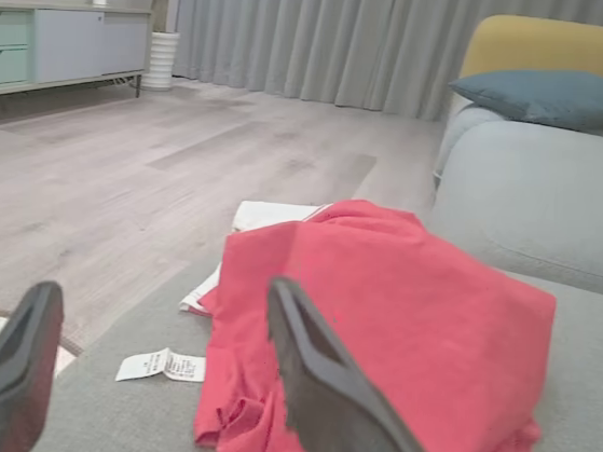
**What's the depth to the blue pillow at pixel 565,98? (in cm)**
Somewhere near 175.4 cm.

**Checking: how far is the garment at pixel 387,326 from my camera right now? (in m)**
It's 0.317 m away.

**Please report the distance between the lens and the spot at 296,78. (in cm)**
391.3 cm or so.

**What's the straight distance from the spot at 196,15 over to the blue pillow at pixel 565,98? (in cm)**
My estimate is 293.2 cm.

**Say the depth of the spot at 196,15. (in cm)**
Estimated at 394.9 cm.

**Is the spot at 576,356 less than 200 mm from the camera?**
No

